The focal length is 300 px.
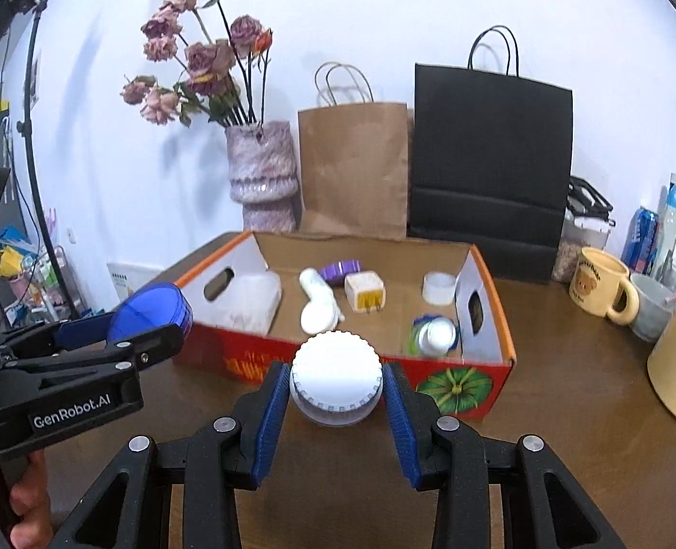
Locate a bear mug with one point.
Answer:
(602, 285)

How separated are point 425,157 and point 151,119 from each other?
0.452m

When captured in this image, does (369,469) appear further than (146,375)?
No

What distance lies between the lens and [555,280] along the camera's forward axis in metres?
0.412

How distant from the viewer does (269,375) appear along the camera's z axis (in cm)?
10.2

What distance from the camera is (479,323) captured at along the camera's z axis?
0.262 m

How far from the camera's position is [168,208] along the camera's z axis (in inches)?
28.79

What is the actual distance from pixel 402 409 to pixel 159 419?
9.48 inches

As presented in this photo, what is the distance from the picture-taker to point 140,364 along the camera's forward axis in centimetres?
12.0

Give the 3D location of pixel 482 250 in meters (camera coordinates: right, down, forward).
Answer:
(0.226, -0.040, 0.424)

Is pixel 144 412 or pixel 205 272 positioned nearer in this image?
pixel 144 412

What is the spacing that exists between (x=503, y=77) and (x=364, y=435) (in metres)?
0.479

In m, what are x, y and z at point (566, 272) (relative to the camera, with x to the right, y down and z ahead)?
(0.393, -0.009, 0.396)

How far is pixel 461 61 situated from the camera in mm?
386

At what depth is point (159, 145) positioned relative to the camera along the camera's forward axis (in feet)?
2.123

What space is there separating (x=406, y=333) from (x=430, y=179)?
0.237m

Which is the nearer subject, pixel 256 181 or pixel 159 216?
pixel 256 181

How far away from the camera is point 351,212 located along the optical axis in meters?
0.510

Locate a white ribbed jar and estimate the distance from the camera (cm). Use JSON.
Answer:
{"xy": [337, 376], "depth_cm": 11.0}
